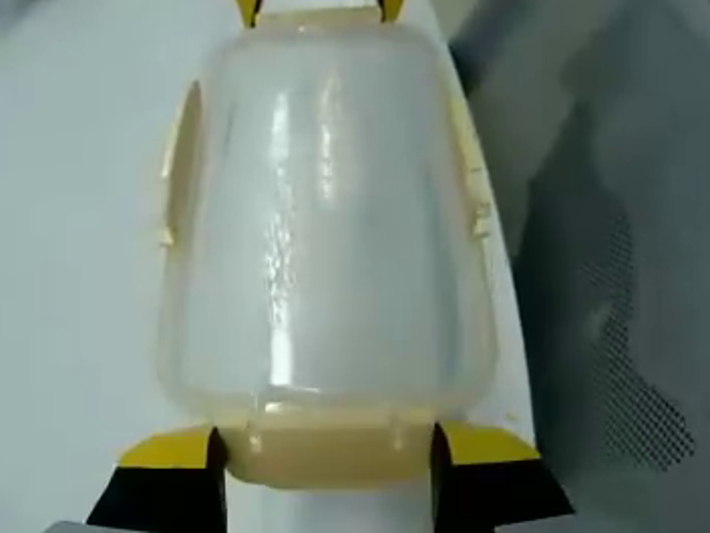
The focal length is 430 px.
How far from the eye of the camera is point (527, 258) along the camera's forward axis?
0.920 ft

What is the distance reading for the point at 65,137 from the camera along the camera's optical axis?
0.325 m

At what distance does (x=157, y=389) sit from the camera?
241 millimetres

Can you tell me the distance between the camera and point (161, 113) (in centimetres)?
32.5

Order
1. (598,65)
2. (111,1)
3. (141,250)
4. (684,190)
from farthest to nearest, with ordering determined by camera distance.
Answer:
(111,1)
(141,250)
(598,65)
(684,190)

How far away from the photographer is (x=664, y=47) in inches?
6.59

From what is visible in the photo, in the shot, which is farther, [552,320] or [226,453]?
[552,320]

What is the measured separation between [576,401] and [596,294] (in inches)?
2.57

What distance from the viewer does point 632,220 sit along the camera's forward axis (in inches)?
8.08

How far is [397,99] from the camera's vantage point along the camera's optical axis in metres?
0.219

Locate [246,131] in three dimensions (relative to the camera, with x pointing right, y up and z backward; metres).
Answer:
(-0.057, 0.071, -0.213)

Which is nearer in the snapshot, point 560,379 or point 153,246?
point 560,379

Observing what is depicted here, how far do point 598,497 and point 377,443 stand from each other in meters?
0.176

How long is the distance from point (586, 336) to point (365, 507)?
162 millimetres

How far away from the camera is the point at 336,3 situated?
0.375m

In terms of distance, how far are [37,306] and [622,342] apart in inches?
15.74

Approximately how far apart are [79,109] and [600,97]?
17.67 inches

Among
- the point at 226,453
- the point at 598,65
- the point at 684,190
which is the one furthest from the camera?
the point at 598,65

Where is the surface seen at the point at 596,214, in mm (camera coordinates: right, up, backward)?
(149, 29, -230)

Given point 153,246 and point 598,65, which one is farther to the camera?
point 153,246

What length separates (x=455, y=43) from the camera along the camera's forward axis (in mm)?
343

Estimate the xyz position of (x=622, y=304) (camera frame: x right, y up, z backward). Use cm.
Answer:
(15.3, -2.5, -20.9)

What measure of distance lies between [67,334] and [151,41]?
1.030 feet
